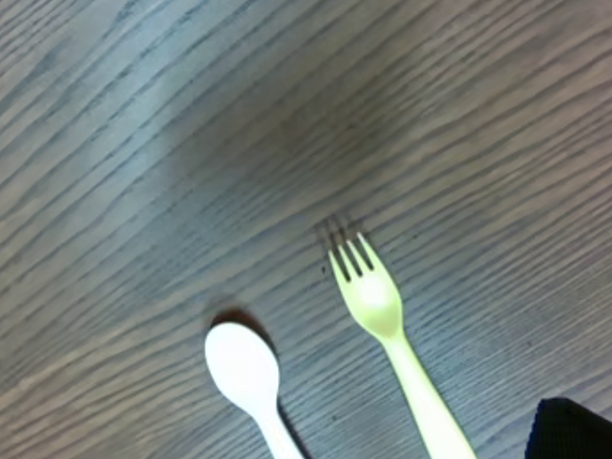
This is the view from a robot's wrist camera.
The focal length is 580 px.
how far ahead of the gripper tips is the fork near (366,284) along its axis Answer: 170 mm
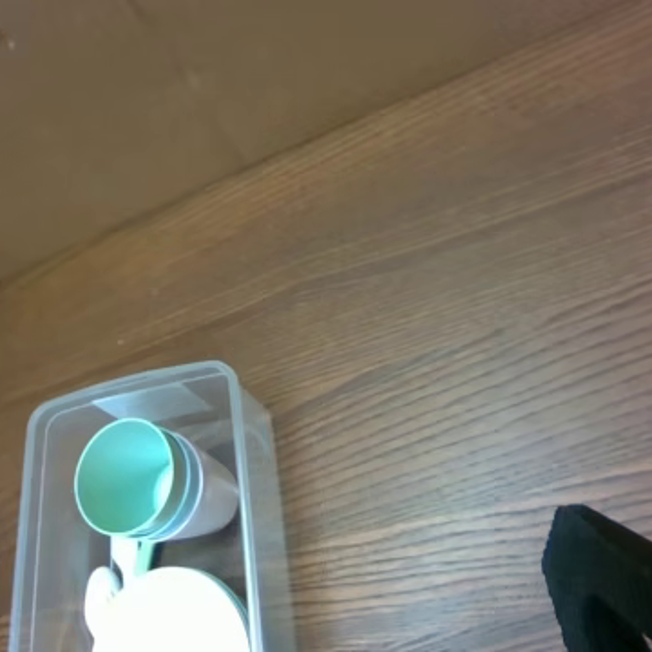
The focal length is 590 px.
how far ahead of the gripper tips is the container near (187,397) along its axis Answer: 329 mm
